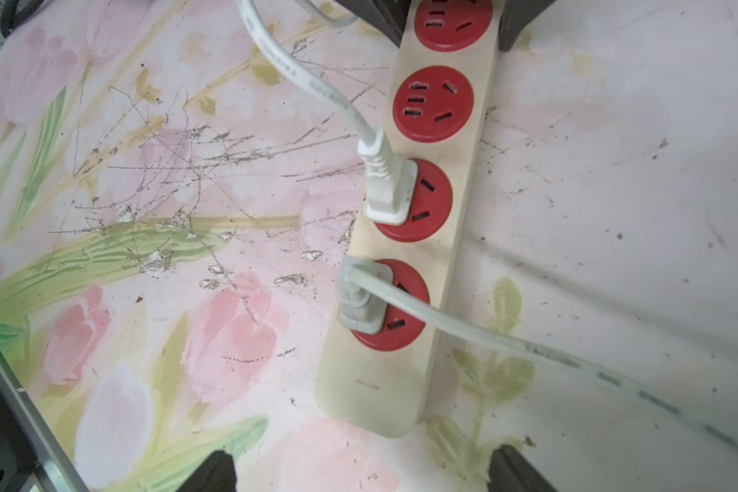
**Question:** Sideways direction to move the gripper away from the power strip?
**Answer:** Left

**Question:** How must the white plug at 384,190 translate in the camera frame (left/right, up/down, forward/back) to arrive where the power strip at 425,216 is? Give it in inches.
**Answer:** Right 0.8 in, down 0.3 in and forward 0.6 in

